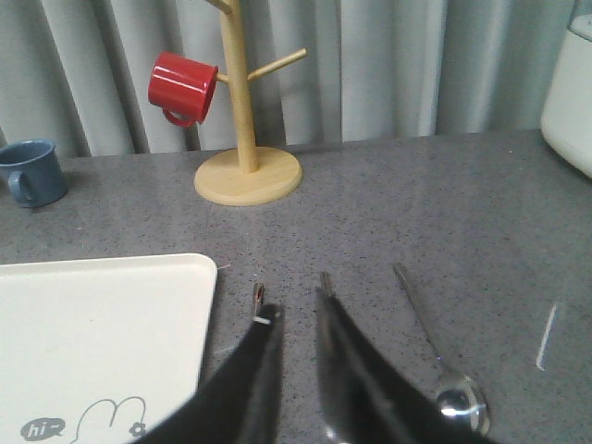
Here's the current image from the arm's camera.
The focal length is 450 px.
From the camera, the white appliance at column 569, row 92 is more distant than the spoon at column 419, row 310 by 150 mm.
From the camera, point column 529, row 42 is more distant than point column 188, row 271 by 195 mm.
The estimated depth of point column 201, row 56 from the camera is 660 mm.
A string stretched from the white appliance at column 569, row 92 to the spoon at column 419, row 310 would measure 357 mm.
